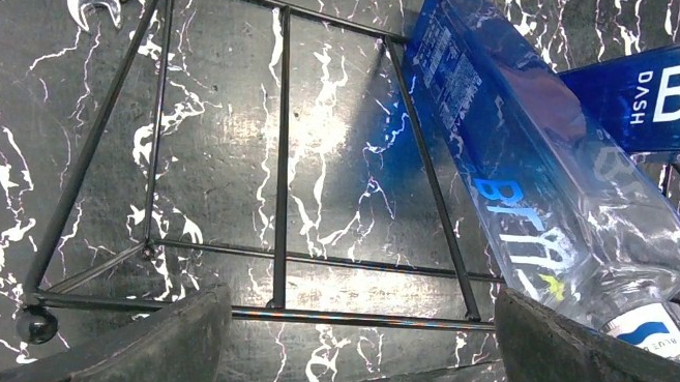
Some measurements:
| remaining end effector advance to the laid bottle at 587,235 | 0.03 meters |
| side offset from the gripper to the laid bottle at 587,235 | 0.09 meters right |
